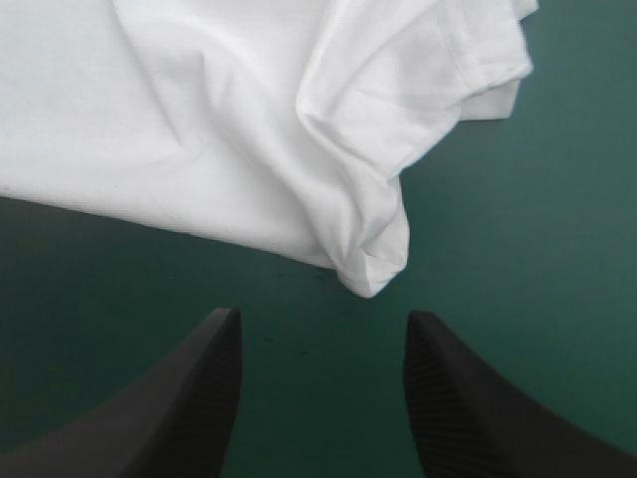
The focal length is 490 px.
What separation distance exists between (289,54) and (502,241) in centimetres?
13.1

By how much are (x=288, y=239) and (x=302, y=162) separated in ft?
0.125

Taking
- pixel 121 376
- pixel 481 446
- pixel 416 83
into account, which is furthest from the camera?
pixel 121 376

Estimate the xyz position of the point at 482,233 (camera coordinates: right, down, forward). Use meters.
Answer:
(0.077, 0.008, 0.232)

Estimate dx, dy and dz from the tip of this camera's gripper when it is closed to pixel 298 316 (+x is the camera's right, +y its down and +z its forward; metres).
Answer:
(-0.011, 0.019, 0.126)

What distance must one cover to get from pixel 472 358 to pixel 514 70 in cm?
15.9

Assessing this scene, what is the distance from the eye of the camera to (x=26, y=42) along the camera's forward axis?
0.769 feet

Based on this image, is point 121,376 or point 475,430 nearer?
point 475,430

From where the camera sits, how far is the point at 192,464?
84 mm

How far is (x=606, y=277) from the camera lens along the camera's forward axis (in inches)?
9.04

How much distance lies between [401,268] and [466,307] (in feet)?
0.123

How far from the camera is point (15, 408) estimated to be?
10.74 inches

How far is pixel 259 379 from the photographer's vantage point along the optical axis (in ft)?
0.842

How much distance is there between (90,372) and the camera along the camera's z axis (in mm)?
265

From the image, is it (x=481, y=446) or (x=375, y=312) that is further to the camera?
(x=375, y=312)

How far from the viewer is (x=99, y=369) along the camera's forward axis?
26.4 cm

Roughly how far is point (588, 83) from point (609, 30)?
0.073ft

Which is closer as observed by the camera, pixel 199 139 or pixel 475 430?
pixel 475 430

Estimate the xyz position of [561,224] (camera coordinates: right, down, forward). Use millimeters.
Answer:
(112, 4, 227)

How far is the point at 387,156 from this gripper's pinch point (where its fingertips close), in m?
0.124

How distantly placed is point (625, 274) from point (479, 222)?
70 mm

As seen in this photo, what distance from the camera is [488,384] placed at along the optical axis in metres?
0.086

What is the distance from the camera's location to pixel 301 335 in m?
0.250

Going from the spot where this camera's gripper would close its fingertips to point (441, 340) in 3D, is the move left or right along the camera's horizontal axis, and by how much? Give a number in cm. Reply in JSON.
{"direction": "right", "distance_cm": 2.4}

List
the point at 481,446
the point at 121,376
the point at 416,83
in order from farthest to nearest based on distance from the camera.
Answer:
the point at 121,376
the point at 416,83
the point at 481,446

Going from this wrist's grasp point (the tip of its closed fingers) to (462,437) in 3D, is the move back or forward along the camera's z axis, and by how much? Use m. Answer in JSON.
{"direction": "back", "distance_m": 0.042}

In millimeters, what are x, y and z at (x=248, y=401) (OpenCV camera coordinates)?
(-36, 98, 259)
